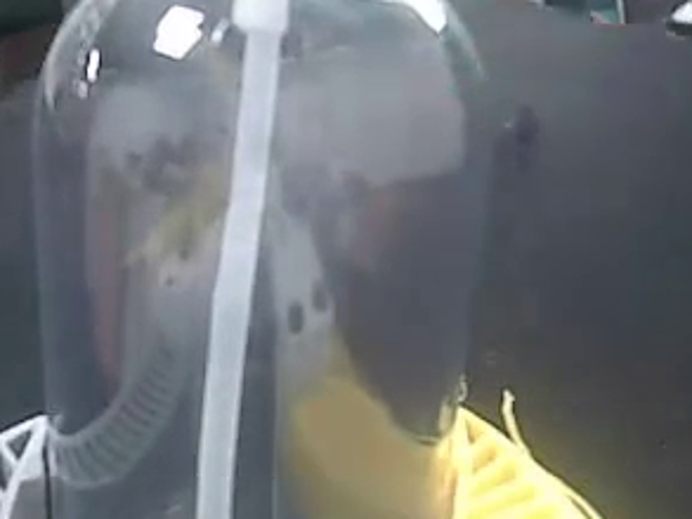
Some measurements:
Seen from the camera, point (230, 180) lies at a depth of 3.7 inches.
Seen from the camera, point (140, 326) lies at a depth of 3.9 inches.
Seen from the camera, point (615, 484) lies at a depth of 9.0 inches.
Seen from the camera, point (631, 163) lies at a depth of 13.9 inches.
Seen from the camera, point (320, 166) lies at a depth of 3.7 inches.
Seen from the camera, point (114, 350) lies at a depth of 3.9 inches.
